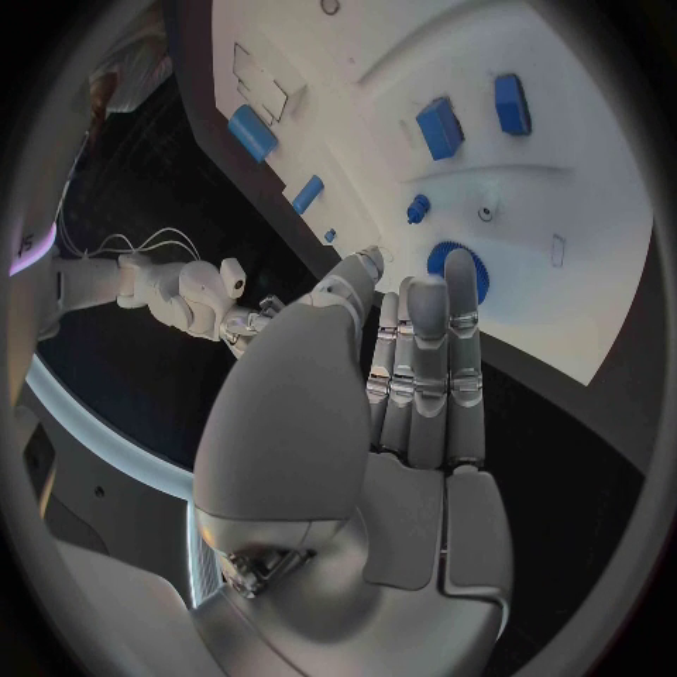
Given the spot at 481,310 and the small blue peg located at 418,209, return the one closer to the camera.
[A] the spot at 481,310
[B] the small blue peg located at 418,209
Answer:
[B]
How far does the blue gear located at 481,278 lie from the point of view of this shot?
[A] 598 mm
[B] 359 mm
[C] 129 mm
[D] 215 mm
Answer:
[C]
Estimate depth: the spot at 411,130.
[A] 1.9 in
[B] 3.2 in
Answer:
[B]
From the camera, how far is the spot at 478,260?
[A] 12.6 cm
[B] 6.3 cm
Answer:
[A]
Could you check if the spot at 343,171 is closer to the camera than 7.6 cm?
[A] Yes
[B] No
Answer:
[B]
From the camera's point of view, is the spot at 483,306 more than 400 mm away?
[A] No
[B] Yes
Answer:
[A]
